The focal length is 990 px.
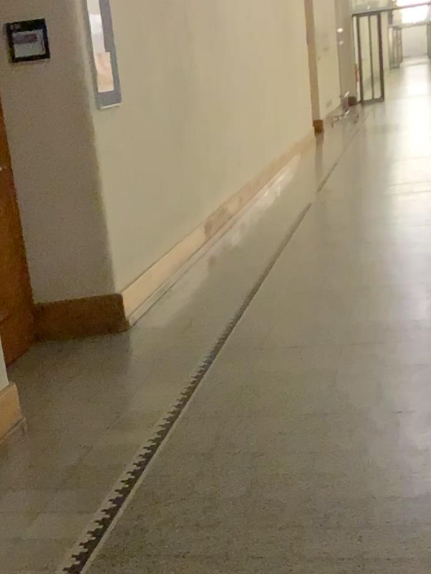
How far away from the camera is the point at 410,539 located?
2859 mm

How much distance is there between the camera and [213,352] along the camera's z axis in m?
4.98

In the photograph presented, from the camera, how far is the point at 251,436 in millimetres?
3784

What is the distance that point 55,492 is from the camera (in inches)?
135

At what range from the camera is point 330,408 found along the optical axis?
4007mm
